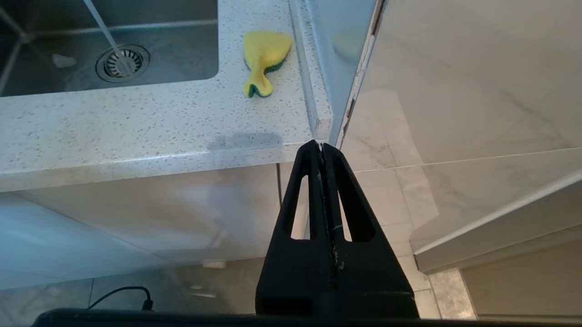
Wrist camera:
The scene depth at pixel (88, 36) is 684 millimeters.
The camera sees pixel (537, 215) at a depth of 570 millimeters.
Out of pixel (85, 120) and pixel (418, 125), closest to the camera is pixel (418, 125).
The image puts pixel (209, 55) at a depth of 669 millimeters.
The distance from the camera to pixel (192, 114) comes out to 327 millimeters.
